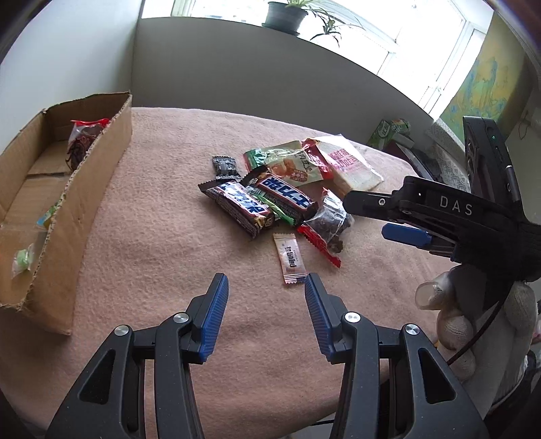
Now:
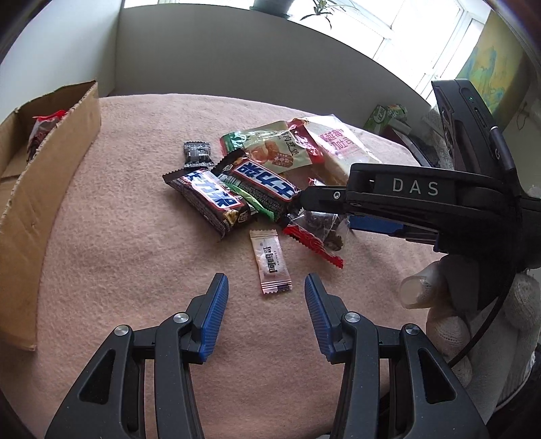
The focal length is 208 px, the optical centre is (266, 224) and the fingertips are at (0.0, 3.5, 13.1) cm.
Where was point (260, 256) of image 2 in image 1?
[282, 254]
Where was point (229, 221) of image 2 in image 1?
[259, 224]
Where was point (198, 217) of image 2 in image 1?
[231, 221]
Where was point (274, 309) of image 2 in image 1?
[294, 297]
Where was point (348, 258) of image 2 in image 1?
[352, 259]
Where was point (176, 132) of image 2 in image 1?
[204, 147]
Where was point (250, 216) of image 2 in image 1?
[274, 221]
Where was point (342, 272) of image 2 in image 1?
[347, 270]
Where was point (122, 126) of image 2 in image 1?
[152, 137]
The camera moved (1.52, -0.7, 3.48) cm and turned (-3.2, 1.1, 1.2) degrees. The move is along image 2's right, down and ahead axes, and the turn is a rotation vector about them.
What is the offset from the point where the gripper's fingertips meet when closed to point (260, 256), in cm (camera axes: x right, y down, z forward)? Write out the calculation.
Same point in image 1: (282, 254)
Lens distortion: small
Without the rotation = (282, 254) rotated by (3.2, -1.1, -1.2) degrees = (278, 242)
Parallax in x = 278 − 260 = 18 px
Pixels from centre = 278 − 266 = 12 px
Depth = (focal length × move right − pixels from centre × move ahead) ÷ parallax = (208 × 1.52 − 12 × 3.48) ÷ 18 = (316.16 − 41.76) ÷ 18 = 274.4 ÷ 18 = 15.2 cm
Right of the camera = (x − centre x) × depth ÷ focal length = (260 − 266) × 15.2 ÷ 208 = -0.4 cm
Down from the camera = (y − centre y) × depth ÷ focal length = (256 − 224) × 15.2 ÷ 208 = 2.3 cm
From the fingertips = (right, down, depth) − fingertips = (-0.4, 2.3, 15.2) − (0.0, 3.5, 13.1) = (-0.4, -1.2, 2.1) cm
Between the fingers? no
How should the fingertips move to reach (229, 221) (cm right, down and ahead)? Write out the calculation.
Same point in image 1: (259, 224)
Lens distortion: small
Without the rotation = (259, 224) rotated by (3.2, -1.1, -1.2) degrees = (255, 213)
Parallax in x = 255 − 229 = 26 px
Pixels from centre = 255 − 266 = -11 px
Depth = (focal length × move right − pixels from centre × move ahead) ÷ parallax = (208 × 1.52 − (-11) × 3.48) ÷ 26 = (316.16 − (-38.28)) ÷ 26 = 354.44 ÷ 26 = 13.6 cm
Right of the camera = (x − centre x) × depth ÷ focal length = (229 − 266) × 13.6 ÷ 208 = -2.4 cm
Down from the camera = (y − centre y) × depth ÷ focal length = (221 − 224) × 13.6 ÷ 208 = -0.2 cm
From the fingertips = (right, down, depth) − fingertips = (-2.4, -0.2, 13.6) − (0.0, 3.5, 13.1) = (-2.4, -3.7, 0.5) cm
Between the fingers? no
